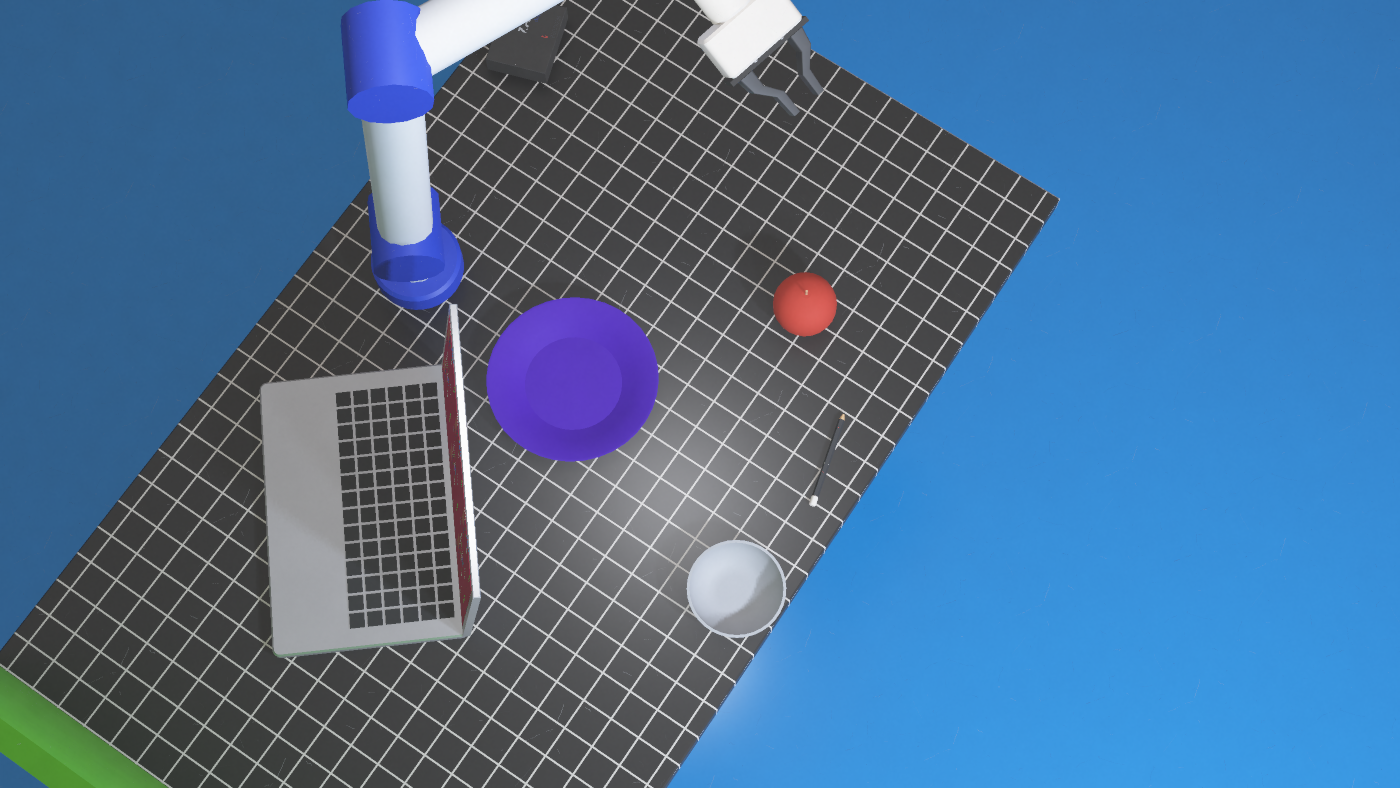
how far is it the box near (530, 46) to the bowl near (736, 588)
[a] 0.67 metres
[b] 1.20 metres
[c] 0.38 metres
[d] 2.13 metres

a

What distance is the bowl near (736, 588) from the camera at?
[a] 1.30 metres
[b] 3.58 metres
[c] 5.94 metres
[d] 2.16 metres

d

What's the 3D distance the plate near (572, 379) to the pencil near (827, 461)?
[a] 0.30 metres
[b] 0.47 metres

a

Can you tell how far the box near (530, 46) is from the camera?
[a] 2.32 metres
[b] 1.24 metres

a

What's the depth to the plate near (572, 379)?
[a] 1.26 metres
[b] 2.23 metres
[c] 0.71 metres
[d] 0.40 metres

b

what depth is the pencil near (827, 461) at
[a] 1.31 metres
[b] 0.79 metres
[c] 2.20 metres
[d] 0.47 metres

c

